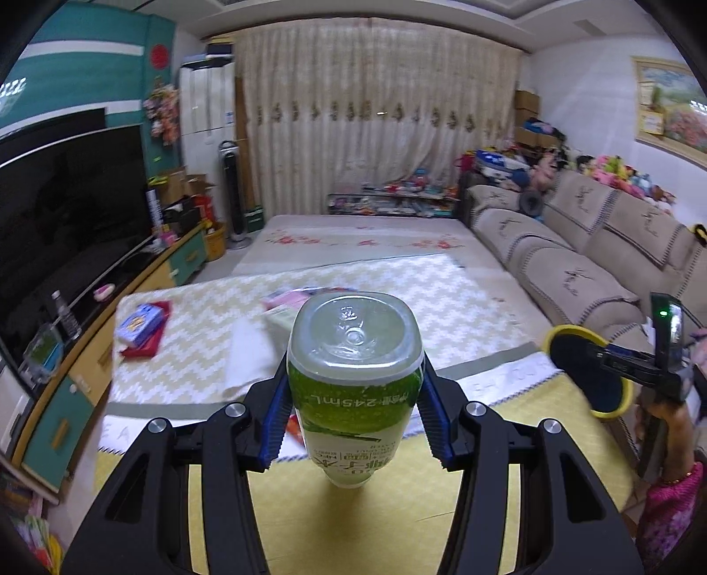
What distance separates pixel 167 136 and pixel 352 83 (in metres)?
1.799

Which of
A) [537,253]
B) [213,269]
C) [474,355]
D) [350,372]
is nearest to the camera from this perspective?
[350,372]

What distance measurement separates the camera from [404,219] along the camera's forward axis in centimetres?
239.0

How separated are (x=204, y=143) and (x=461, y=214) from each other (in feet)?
8.099

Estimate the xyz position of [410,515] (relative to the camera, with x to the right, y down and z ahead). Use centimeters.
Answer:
(5.0, 18.9, 16.7)

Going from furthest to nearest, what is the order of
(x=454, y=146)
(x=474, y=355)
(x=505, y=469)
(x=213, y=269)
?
(x=454, y=146), (x=213, y=269), (x=474, y=355), (x=505, y=469)

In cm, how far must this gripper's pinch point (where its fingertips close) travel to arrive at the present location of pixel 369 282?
32.0

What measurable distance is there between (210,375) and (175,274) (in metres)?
1.572

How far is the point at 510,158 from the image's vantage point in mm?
1974

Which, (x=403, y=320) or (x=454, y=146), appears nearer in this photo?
(x=403, y=320)

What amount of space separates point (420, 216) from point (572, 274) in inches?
63.68

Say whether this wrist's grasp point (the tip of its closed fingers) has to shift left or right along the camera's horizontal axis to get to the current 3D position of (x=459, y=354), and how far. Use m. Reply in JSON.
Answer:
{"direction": "right", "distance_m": 0.141}

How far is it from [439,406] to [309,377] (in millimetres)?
44

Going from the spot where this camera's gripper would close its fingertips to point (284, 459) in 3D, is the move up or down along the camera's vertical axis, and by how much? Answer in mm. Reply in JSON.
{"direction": "down", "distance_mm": 121}

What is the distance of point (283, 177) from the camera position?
261.4 cm

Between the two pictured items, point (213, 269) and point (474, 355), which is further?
point (213, 269)

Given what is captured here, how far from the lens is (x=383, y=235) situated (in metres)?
2.040

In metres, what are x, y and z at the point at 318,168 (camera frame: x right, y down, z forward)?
(-0.337, -1.270, 2.599)

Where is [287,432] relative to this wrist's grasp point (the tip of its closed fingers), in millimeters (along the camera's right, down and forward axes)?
(-62, 105, 107)

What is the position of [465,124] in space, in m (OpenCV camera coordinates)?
(1.216, -1.757, 2.298)

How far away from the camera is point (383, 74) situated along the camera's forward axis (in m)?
2.052

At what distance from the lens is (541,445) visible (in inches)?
2.07

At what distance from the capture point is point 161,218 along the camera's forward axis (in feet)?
5.002

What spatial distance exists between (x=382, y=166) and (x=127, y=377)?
9.455 feet

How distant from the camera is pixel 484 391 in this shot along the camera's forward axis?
10.91 inches

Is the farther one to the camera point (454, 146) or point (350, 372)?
point (454, 146)

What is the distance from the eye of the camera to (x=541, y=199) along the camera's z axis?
1800 mm
